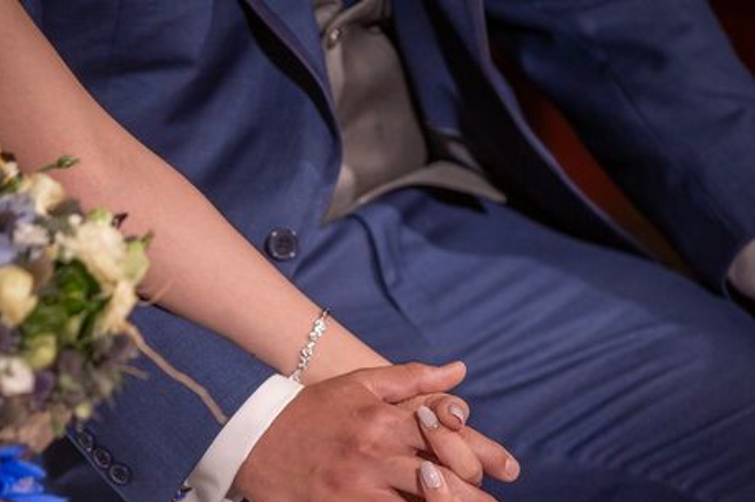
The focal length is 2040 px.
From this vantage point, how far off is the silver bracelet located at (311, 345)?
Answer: approx. 4.6 ft
